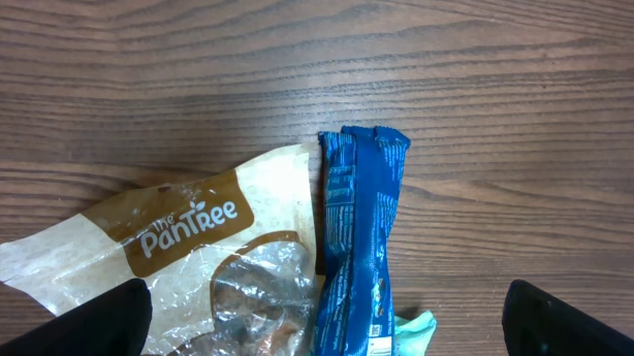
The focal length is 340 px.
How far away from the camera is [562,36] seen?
257 millimetres

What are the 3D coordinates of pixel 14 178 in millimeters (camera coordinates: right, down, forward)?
(-182, 0, 204)

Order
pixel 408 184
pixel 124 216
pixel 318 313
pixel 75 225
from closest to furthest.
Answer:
pixel 75 225 → pixel 124 216 → pixel 318 313 → pixel 408 184

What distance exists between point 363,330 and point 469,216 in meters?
0.129

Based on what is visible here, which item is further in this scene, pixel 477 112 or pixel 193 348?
pixel 477 112

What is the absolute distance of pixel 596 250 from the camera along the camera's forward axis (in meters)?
0.275

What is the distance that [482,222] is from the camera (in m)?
0.256

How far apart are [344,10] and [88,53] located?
6.48 inches

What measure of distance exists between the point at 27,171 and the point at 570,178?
38.7 centimetres

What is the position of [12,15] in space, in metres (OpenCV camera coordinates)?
(-0.178, -0.095, 0.199)

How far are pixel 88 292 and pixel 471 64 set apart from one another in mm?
282

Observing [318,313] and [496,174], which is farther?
[496,174]

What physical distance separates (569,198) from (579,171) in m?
0.023

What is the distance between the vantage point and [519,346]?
8.1 cm

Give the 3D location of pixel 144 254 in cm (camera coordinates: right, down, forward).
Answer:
(-9.1, 4.0, 17.7)

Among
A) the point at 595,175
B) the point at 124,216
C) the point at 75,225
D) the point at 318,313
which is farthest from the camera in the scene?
the point at 595,175

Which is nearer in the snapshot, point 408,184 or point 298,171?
point 298,171

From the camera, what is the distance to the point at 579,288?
0.903 ft

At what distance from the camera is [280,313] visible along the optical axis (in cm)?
21.0

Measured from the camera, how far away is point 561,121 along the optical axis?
0.262m

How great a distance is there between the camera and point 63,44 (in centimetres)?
20.4

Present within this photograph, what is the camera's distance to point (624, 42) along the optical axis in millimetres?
266

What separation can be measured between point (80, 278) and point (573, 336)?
0.201 meters
